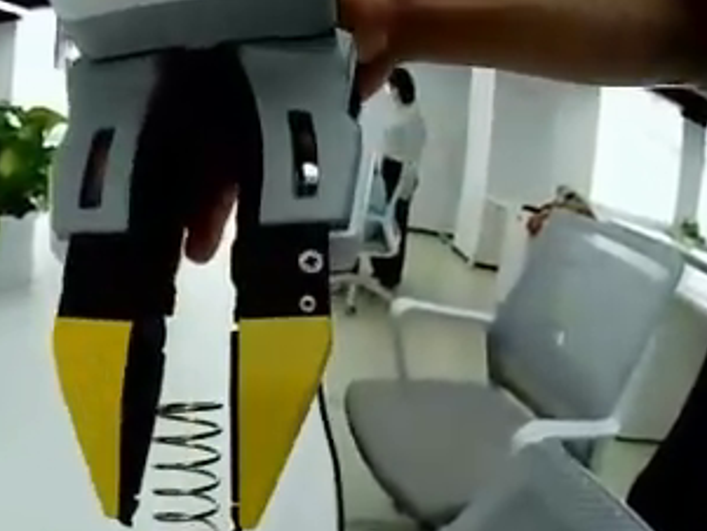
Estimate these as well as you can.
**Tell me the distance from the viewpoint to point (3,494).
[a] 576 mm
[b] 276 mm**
[b]

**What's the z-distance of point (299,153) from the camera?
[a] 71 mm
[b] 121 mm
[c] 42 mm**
[b]

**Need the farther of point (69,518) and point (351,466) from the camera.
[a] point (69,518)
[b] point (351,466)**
[b]

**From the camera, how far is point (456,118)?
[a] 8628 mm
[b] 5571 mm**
[b]

